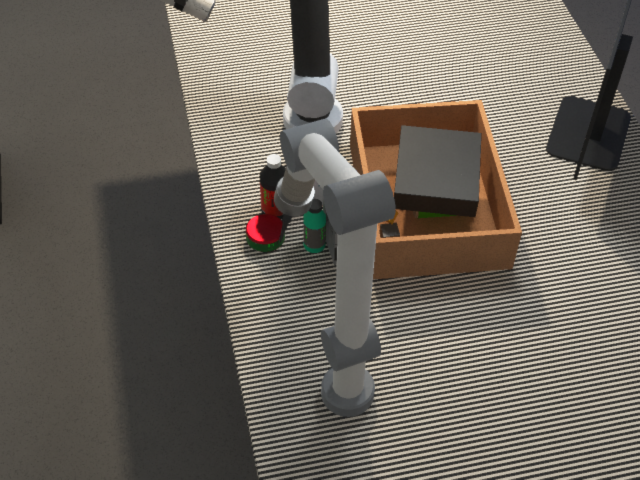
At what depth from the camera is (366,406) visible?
1.820 m

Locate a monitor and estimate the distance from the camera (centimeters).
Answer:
(604, 128), 232.4 centimeters

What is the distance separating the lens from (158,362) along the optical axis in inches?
108.72

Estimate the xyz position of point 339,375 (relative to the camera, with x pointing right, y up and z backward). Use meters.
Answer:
(0.035, -0.246, -1.764)

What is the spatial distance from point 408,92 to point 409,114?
0.697ft

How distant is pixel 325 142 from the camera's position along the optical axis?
5.384 ft

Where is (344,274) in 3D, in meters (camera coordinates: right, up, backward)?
(0.039, -0.055, -1.535)

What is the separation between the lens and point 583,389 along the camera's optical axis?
1871 millimetres

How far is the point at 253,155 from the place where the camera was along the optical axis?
226.8 cm

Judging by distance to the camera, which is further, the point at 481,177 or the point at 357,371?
the point at 481,177

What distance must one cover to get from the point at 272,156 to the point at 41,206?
53.48 inches

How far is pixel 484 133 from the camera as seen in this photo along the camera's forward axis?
217.0cm

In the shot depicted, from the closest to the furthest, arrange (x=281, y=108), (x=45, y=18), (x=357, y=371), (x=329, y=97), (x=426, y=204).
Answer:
(x=357, y=371), (x=426, y=204), (x=329, y=97), (x=281, y=108), (x=45, y=18)

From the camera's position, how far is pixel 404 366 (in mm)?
1900

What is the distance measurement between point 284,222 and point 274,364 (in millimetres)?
279

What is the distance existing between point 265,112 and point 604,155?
811mm

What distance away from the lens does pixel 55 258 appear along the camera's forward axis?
3.000 meters

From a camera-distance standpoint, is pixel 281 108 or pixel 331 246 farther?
pixel 281 108

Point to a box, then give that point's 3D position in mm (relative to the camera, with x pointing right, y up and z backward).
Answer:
(438, 171), at (251, 145, -2054)
